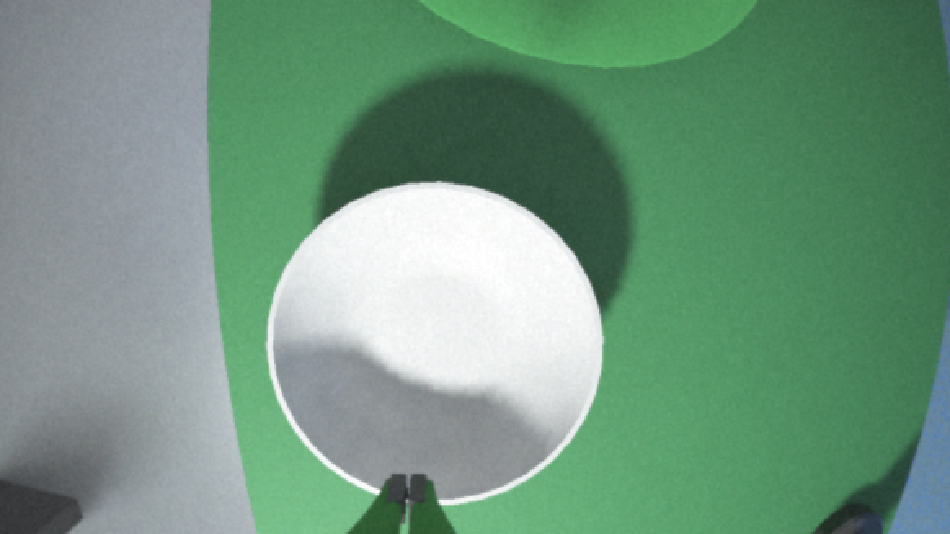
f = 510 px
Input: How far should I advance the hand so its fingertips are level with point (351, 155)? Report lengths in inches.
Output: 5.4 inches ahead.
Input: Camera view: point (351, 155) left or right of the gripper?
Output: It's left for point (351, 155).
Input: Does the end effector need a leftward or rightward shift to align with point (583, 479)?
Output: That's right.
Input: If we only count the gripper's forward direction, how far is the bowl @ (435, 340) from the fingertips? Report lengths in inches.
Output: I'd say 5.3 inches.
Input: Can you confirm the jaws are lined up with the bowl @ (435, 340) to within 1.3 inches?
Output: yes
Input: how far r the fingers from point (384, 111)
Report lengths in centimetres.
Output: Roughly 19.6 centimetres.
